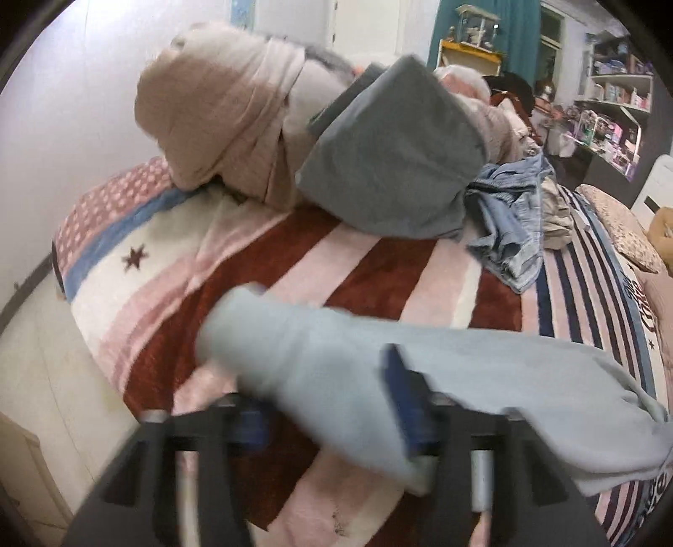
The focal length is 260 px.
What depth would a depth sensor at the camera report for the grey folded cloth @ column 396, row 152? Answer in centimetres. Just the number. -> 26.8
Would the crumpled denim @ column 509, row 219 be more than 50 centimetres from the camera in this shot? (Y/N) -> N.
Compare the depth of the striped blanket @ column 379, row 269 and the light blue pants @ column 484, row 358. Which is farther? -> striped blanket
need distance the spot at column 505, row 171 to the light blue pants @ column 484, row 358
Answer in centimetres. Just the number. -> 52.5
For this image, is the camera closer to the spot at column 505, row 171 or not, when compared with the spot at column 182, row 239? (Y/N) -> N.
